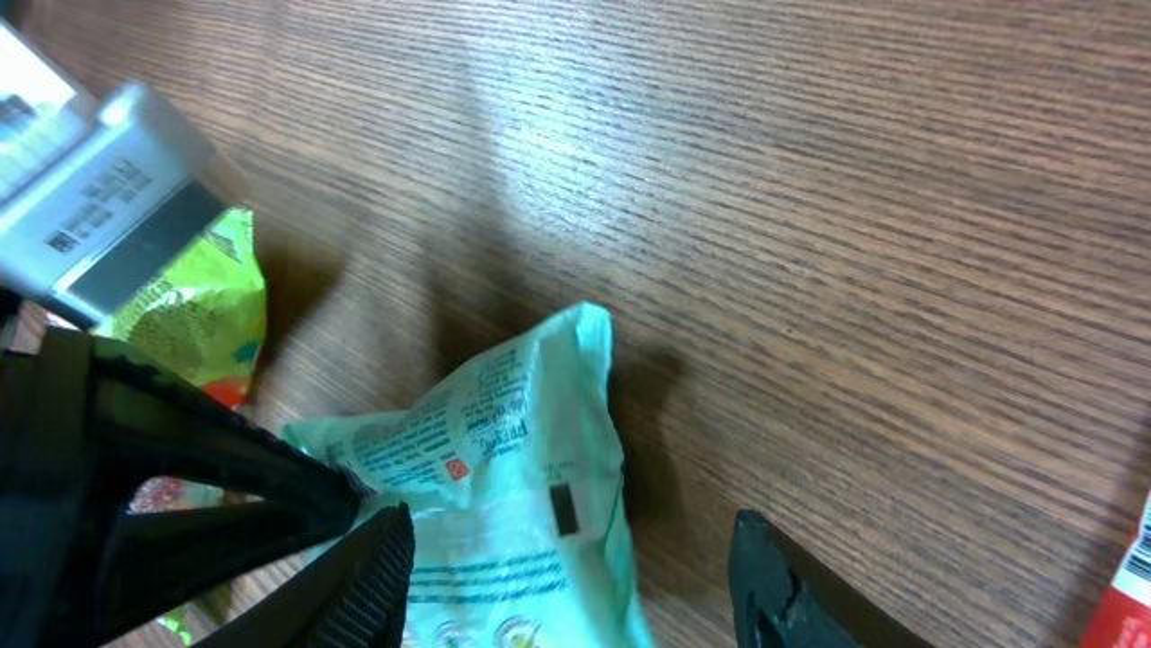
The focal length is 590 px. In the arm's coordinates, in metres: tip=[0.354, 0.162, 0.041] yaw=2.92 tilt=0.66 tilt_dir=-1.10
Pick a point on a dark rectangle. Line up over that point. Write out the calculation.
Dark rectangle: at (562, 492)
Going straight down, the gripper lands at: (671, 476)
Gap right in the picture ~ -0.017 m
Gap up in the picture ~ 0.000 m
Picture right, in the arm's axes = (cos(yaw), sin(yaw)) = (cos(2.92), sin(2.92)) = (-0.976, 0.220)
Picture up, in the arm's axes = (-sin(yaw), cos(yaw)) = (-0.220, -0.976)
Move = gap right * picture right + gap up * picture up = -0.017 * (-0.976, 0.220) + 0.000 * (-0.220, -0.976) = (0.017, -0.004) m
New position = tip + move = (0.354, 0.162) + (0.017, -0.004) = (0.371, 0.158) m
Length of the move = sqrt(0.017**2 + (-0.004)**2) = 0.017 m
Lined up before the move (within 0.02 m)? 0.017 < 0.02, so yes
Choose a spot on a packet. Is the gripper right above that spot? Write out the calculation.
Packet: at (497, 458)
Going straight down, the gripper lands at: (671, 476)
Gap right in the picture ~ -0.033 m
Gap up in the picture ~ 0.006 m
Picture right, in the arm's axes = (cos(yaw), sin(yaw)) = (cos(2.92), sin(2.92)) = (-0.976, 0.220)
Picture up, in the arm's axes = (-sin(yaw), cos(yaw)) = (-0.220, -0.976)
Move = gap right * picture right + gap up * picture up = -0.033 * (-0.976, 0.220) + 0.006 * (-0.220, -0.976) = (0.031, -0.013) m
New position = tip + move = (0.354, 0.162) + (0.031, -0.013) = (0.385, 0.149) m
Length of the move = sqrt(0.031**2 + (-0.013)**2) = 0.034 m
Lined up (within 0.02 m)? 0.034 >= 0.02, so no
